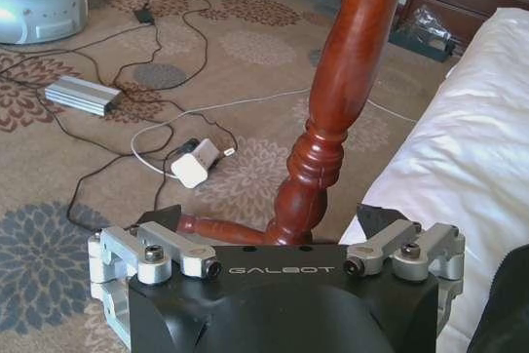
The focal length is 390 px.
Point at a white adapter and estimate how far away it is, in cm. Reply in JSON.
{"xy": [190, 168], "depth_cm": 122.1}
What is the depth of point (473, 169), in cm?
51.9
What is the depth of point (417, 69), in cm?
245.0
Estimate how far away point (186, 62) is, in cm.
195.3
